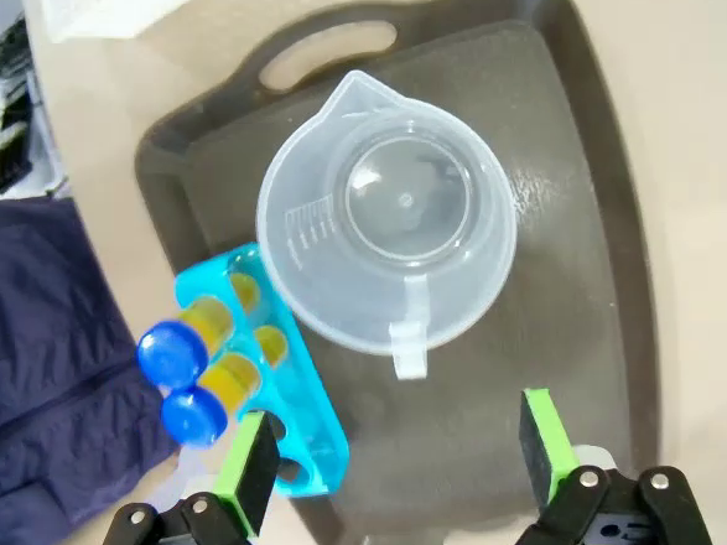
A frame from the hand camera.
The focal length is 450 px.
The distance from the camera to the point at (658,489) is 8 centimeters.
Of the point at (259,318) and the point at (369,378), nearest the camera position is the point at (259,318).
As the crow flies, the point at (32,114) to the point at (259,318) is 144 centimeters.
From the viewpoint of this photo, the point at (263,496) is 12 centimeters away.
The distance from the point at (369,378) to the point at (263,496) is 19 centimeters.
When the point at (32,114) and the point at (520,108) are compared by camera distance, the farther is the point at (32,114).
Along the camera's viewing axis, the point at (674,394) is 28 centimeters out.
